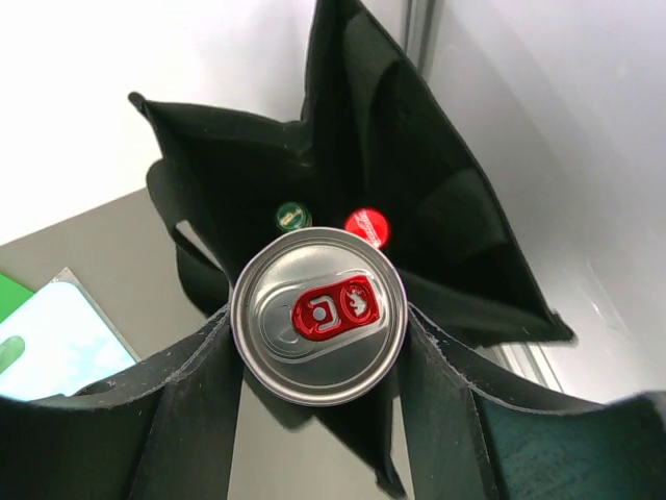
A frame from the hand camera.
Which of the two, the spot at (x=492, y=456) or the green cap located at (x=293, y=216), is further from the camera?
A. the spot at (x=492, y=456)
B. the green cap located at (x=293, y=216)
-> B
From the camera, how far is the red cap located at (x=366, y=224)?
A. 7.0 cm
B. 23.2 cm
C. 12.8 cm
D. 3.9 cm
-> B
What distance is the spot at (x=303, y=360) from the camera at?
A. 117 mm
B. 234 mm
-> A
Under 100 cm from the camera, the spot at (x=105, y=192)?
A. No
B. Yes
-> B
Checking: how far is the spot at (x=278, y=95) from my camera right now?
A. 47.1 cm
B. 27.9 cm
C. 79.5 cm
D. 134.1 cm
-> A
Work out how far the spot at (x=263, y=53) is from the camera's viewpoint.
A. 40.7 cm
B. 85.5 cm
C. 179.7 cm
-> A
